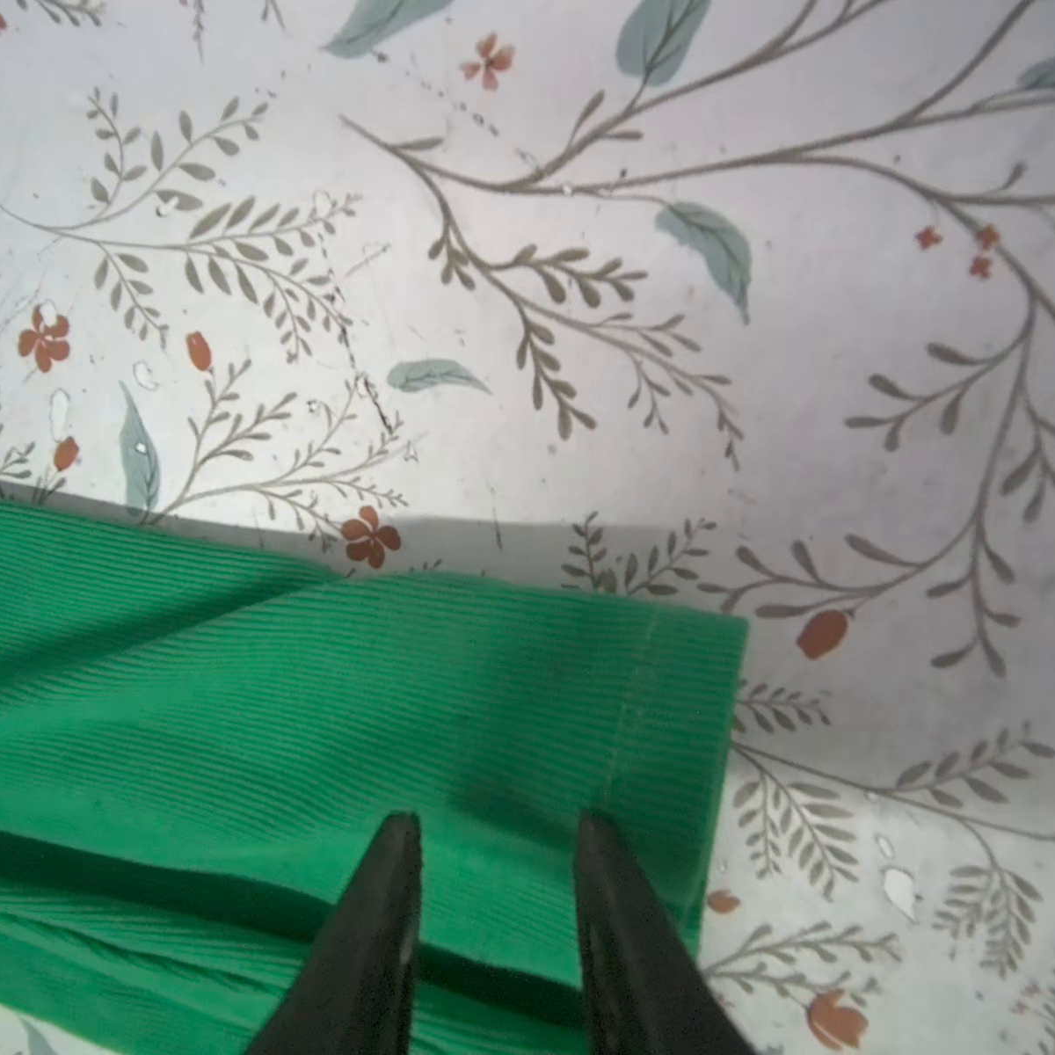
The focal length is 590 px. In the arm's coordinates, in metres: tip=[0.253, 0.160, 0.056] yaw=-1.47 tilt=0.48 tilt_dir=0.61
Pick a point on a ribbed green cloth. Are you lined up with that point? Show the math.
Ribbed green cloth: pixel (44, 749)
Spot straight below the gripper: (517, 791)
Gap right in the image ~ -0.125 m
Gap up in the image ~ -0.008 m (measured in the arm's xy plane; from this camera angle, the point appears above the landing spot)
Image right, in the arm's axes = (cos(yaw), sin(yaw)) = (cos(-1.47), sin(-1.47)) = (0.101, -0.995)
Image up, in the arm's axes = (-sin(yaw), cos(yaw)) = (0.995, 0.101)
Move = gap right * image right + gap up * image up = -0.125 * (0.101, -0.995) + (-0.008) * (0.995, 0.101) = (-0.021, 0.124) m
New position = tip + move = (0.253, 0.160) + (-0.021, 0.124) = (0.232, 0.284) m
Length of the move = sqrt((-0.021)**2 + 0.124**2) = 0.126 m
Lined up (within 0.02 m)? 0.126 >= 0.02, so no
